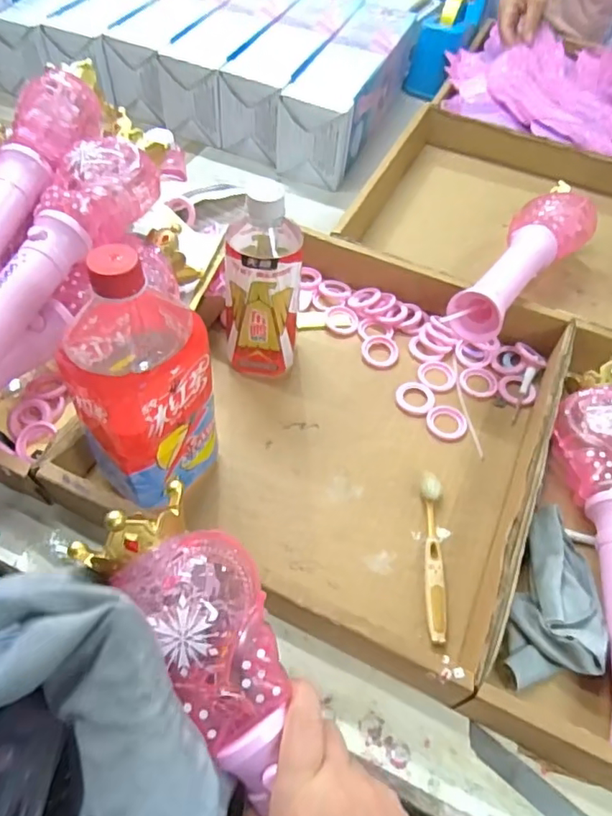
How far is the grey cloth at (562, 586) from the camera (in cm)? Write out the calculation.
Edge pixels: (545, 505), (576, 674)
True span across the line of sight ≈ 12.9 cm
Span in pixels = √((576 - 545)² + (674 - 505)²) = 172 px
Focal length ≈ 560 px
Depth = focal length · true span / span in pixels = 560 · 12.9 / 172 = 42.0 cm
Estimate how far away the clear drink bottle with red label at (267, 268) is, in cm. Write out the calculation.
Edge pixels: (269, 182), (255, 376)
True span across the line of sight ≈ 17.5 cm
Span in pixels = √((269 - 255)² + (376 - 182)²) = 195 px
Depth = focal length · true span / span in pixels = 560 · 17.5 / 195 = 50.3 cm
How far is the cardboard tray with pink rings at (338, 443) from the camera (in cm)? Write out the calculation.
Edge pixels: (54, 446), (495, 663)
True span across the line of sight ≈ 45.2 cm
Span in pixels = √((495 - 54)² + (663 - 446)²) = 491 px
Depth = focal length · true span / span in pixels = 560 · 45.2 / 491 = 51.6 cm
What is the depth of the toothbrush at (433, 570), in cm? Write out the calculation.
Edge pixels: (431, 474), (437, 646)
True span across the line of sight ≈ 13.8 cm
Span in pixels = √((437 - 431)² + (646 - 474)²) = 172 px
Depth = focal length · true span / span in pixels = 560 · 13.8 / 172 = 44.9 cm
